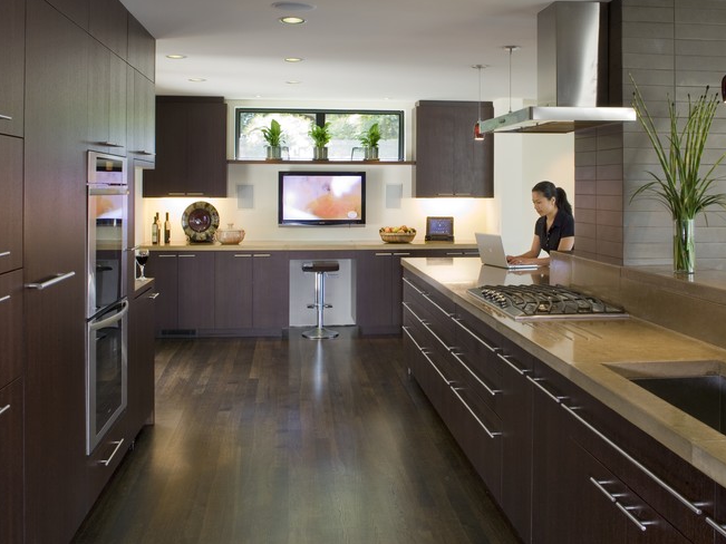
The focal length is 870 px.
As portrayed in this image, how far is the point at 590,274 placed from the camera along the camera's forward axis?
4.47 m

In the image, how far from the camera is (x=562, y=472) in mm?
2777

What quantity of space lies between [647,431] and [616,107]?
2532 millimetres

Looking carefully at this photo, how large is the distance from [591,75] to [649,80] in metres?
0.29

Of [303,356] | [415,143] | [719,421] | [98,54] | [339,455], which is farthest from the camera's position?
[415,143]

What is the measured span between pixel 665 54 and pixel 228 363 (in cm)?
444

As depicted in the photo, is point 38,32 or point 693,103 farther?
point 693,103

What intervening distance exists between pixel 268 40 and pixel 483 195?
4076 mm

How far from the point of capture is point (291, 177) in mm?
9421

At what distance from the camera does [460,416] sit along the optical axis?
179 inches

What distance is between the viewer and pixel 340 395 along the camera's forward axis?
613 cm

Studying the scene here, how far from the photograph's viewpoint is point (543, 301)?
391 centimetres

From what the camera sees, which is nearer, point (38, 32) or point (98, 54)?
point (38, 32)

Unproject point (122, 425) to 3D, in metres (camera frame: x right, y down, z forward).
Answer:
(-1.23, 0.78, 4.42)

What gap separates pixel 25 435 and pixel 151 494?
4.40ft

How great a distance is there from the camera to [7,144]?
263 cm

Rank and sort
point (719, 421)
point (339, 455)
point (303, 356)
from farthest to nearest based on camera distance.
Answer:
point (303, 356), point (339, 455), point (719, 421)

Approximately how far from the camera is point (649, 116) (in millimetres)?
4270

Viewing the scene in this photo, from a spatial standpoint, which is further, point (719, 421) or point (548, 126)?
point (548, 126)

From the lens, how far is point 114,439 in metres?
4.22

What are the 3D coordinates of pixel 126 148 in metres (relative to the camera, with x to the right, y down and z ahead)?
(-1.23, -0.64, 4.53)

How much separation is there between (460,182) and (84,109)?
6025 mm

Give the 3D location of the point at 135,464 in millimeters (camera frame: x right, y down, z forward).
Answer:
(-1191, 1008, 4533)
